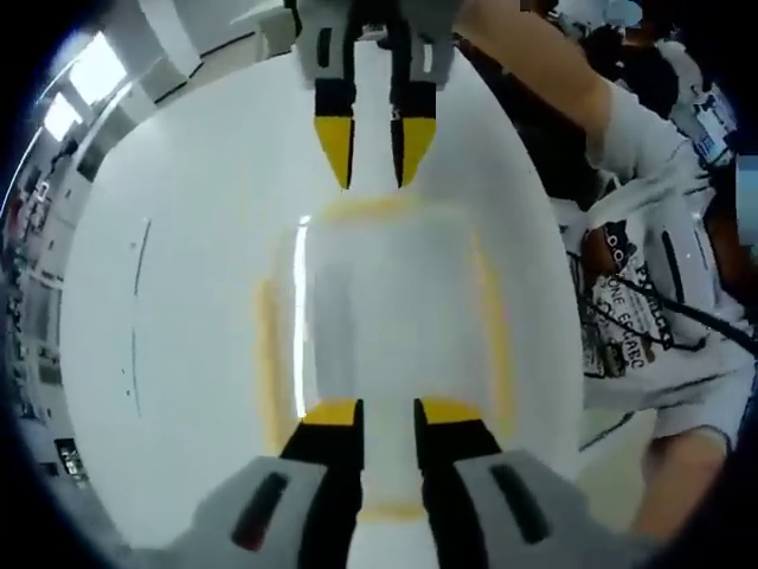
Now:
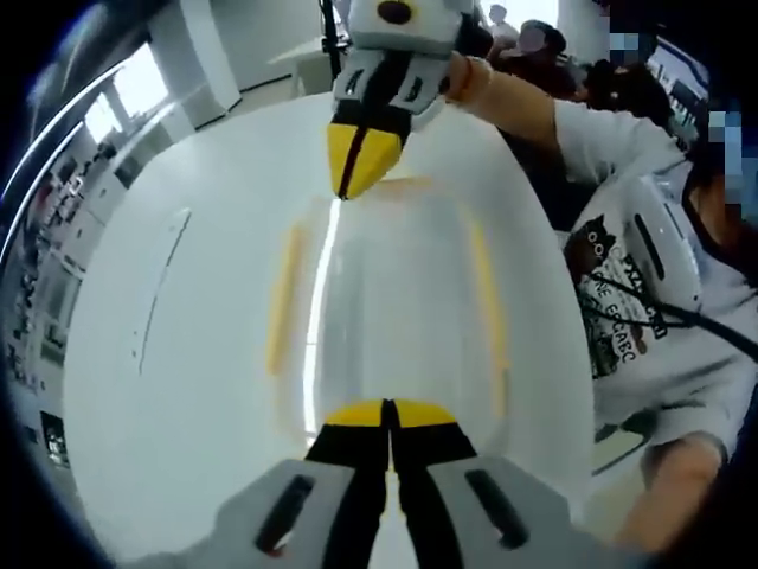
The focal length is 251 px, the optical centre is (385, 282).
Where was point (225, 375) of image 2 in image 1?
[228, 427]
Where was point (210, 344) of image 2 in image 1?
[203, 395]
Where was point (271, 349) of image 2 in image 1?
[268, 402]
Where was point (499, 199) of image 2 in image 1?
[507, 202]
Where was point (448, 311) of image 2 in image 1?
[451, 354]
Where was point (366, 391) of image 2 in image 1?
[372, 440]
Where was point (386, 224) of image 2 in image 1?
[376, 244]
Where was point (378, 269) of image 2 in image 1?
[371, 308]
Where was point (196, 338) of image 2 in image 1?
[186, 388]
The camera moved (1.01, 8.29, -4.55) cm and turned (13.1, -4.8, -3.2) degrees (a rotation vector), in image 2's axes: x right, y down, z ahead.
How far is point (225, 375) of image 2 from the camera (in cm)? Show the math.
In image 1: (228, 427)
Lens distortion: too large to triangulate
Depth by eye ~ 20.7 cm
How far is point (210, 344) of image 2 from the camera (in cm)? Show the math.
In image 1: (203, 395)
Lens distortion: too large to triangulate
Depth by eye ~ 22.4 cm
